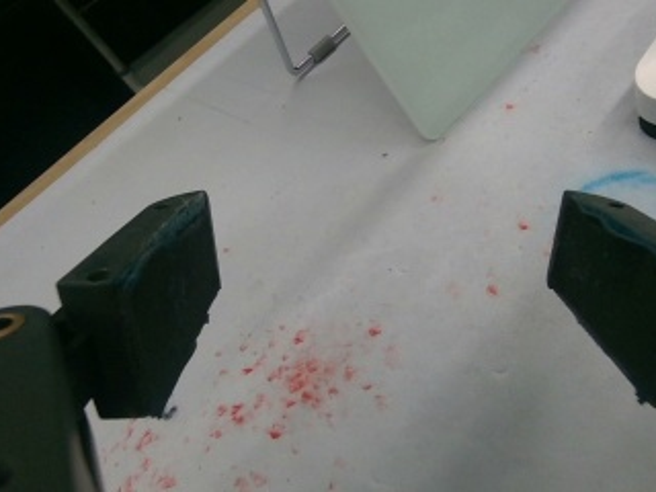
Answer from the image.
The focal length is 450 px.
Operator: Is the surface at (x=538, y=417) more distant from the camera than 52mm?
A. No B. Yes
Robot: B
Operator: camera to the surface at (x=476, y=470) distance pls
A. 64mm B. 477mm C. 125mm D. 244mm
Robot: C
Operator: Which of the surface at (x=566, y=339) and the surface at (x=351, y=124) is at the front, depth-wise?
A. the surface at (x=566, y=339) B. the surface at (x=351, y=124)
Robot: A
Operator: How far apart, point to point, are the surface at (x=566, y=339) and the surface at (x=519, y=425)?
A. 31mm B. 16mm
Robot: A
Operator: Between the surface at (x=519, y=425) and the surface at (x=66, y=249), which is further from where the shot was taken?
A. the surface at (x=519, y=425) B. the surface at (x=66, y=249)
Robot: B
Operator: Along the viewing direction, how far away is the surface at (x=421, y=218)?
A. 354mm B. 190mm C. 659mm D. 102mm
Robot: B
